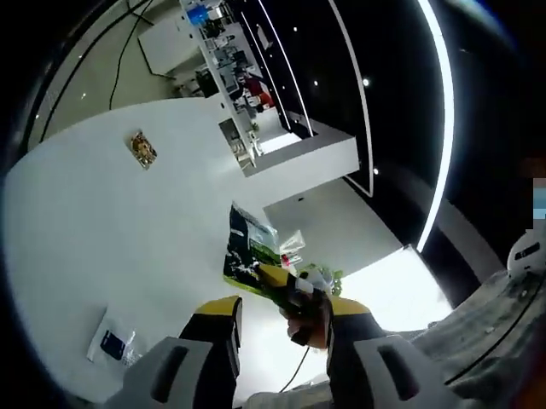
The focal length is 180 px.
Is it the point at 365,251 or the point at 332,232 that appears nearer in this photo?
the point at 365,251

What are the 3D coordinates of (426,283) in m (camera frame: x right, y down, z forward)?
(2.278, 1.063, 1.962)

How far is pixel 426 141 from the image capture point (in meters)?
1.521

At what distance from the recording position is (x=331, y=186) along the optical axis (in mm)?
3921

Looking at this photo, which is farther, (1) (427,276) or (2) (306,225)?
(2) (306,225)

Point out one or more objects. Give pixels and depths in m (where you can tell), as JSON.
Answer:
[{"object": "white table", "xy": [102, 221]}, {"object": "dark green box", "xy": [250, 248], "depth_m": 0.263}, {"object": "dark label", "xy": [111, 344]}, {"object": "small clear packet", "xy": [292, 243]}]

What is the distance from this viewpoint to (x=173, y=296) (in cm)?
18.7

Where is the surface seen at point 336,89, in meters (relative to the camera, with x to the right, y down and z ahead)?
(1.062, -2.384, 2.701)

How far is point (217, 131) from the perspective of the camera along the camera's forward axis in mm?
810

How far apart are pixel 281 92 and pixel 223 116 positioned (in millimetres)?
3911

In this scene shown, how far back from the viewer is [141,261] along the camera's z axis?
0.158 m

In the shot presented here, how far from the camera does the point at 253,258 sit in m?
0.255

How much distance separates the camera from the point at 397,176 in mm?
2374

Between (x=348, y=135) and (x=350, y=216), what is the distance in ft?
5.020

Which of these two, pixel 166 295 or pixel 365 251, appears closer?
pixel 166 295

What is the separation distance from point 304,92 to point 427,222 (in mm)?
3986

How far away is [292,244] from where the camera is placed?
44.1 centimetres

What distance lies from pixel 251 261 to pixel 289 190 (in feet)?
9.629
